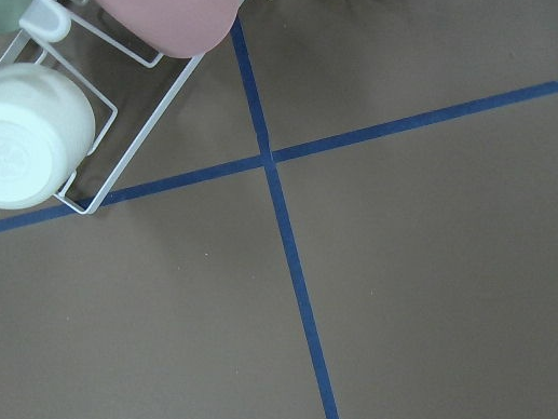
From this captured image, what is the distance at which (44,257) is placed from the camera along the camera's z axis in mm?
407

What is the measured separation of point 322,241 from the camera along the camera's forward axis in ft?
1.310

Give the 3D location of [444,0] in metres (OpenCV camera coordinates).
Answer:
(0.129, -0.163, 0.398)

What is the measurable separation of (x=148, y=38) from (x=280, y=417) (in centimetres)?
29.7

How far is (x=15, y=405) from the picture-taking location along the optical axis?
40.7 cm

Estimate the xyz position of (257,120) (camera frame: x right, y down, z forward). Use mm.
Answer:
(-17, -71, 401)

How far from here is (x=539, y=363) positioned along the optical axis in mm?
392

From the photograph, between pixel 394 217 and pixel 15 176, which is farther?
pixel 394 217

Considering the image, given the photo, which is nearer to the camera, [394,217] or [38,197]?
[38,197]

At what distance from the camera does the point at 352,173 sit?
399mm

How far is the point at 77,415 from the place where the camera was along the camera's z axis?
0.405m

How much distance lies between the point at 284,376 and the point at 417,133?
8.65 inches

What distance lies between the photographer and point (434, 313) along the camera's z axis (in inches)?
15.57

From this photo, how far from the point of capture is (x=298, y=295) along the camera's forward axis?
1.310 ft

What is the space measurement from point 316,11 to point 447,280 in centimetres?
23.6

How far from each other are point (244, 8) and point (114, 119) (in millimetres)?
136

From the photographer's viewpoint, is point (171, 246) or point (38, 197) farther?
point (171, 246)

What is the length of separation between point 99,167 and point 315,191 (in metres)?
0.175

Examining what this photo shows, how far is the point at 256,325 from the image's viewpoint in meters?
0.400

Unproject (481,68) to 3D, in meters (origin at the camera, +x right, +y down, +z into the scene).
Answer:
(0.158, -0.110, 0.396)

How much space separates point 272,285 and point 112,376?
0.493 feet
